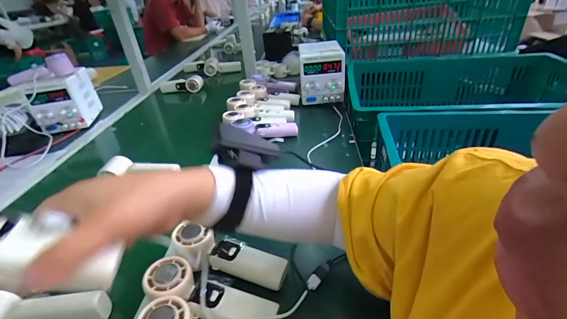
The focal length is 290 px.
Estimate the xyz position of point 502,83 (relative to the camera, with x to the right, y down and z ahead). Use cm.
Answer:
(75.8, -26.5, 101.5)

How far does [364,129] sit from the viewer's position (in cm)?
73.6

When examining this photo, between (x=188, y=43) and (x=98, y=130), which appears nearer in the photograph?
(x=98, y=130)

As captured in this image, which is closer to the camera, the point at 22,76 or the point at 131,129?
the point at 22,76

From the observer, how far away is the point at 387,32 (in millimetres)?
1065

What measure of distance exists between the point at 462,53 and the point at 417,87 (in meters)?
0.187

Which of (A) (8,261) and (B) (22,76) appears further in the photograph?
(B) (22,76)

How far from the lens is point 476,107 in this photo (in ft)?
2.124

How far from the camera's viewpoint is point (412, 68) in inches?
39.86

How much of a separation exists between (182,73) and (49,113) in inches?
26.45

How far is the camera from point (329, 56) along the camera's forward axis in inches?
31.94

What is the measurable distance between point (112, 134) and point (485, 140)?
108.9cm

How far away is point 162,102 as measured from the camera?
47.24 inches

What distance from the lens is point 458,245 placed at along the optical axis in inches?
7.90

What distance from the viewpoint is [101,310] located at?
1.195 feet

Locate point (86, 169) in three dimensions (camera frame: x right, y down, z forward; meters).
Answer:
(-0.652, 0.032, 0.968)

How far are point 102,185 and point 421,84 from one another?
1.081 m

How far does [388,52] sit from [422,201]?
0.985 meters

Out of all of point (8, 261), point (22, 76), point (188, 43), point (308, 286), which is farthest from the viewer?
point (188, 43)

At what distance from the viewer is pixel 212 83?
1352 mm

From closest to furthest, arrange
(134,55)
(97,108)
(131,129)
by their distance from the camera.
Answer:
(97,108)
(134,55)
(131,129)

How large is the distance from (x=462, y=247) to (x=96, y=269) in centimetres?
24.8

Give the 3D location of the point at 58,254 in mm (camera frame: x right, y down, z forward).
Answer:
(-142, 60, 185)
